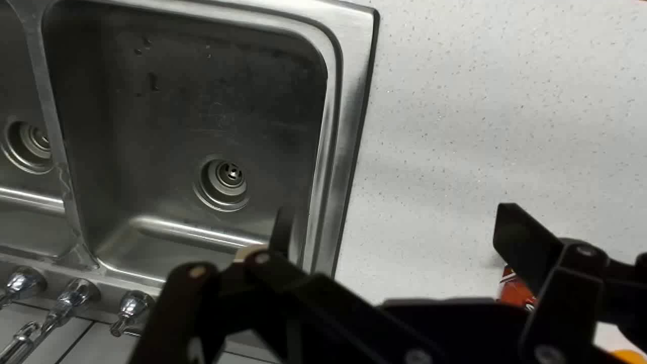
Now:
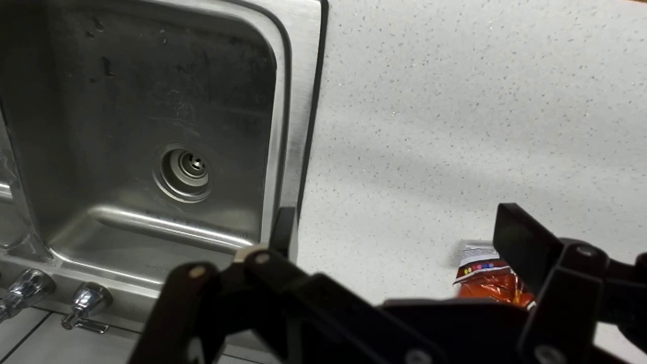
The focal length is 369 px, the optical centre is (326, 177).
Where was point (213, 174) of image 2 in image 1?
[251, 184]
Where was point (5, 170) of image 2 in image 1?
[60, 182]
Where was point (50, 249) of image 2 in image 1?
[97, 259]
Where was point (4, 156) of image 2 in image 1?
[59, 169]
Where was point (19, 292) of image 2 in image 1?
[68, 301]
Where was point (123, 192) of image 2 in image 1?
[163, 202]
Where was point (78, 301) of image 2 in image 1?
[124, 309]
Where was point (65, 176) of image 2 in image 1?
[110, 187]
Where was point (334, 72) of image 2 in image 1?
[383, 80]
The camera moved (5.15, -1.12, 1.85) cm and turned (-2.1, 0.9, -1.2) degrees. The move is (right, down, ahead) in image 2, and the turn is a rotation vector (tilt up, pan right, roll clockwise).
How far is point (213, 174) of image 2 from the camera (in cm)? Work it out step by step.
In image 1: (251, 184)
Lens distortion: small
With the camera's turn undone = (251, 184) rotated by (2.1, -0.9, 1.2) degrees = (245, 169)
Disparity in x = 245 - 213 = 32 px
Pixels from centre = 245 - 326 = -81 px
Depth = (focal length * move right - pixels from centre * move ahead) / disparity = (369 * 5.15 - (-81) * 1.85) / 32 = (1900.35 - (-149.85)) / 32 = 2050.2 / 32 = 64.1 cm
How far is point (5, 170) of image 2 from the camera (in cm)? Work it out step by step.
In image 1: (60, 182)
Lens distortion: small
With the camera's turn undone = (60, 182) rotated by (2.1, -0.9, 1.2) degrees = (51, 163)
Disparity in x = 51 - 5 = 46 px
Pixels from centre = 51 - 326 = -275 px
Depth = (focal length * move right - pixels from centre * move ahead) / disparity = (369 * 5.15 - (-275) * 1.85) / 46 = (1900.35 - (-508.75)) / 46 = 2409.1 / 46 = 52.4 cm
